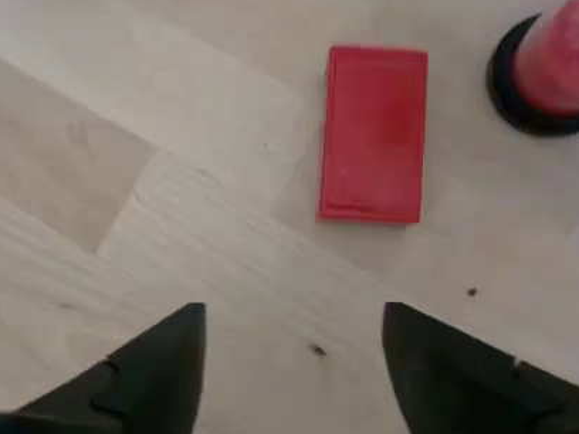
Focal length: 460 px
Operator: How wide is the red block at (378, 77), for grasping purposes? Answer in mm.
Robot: ~35 mm.
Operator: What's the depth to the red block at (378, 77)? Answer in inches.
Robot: ~6.5 in.
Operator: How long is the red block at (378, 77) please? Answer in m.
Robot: ~0.061 m.
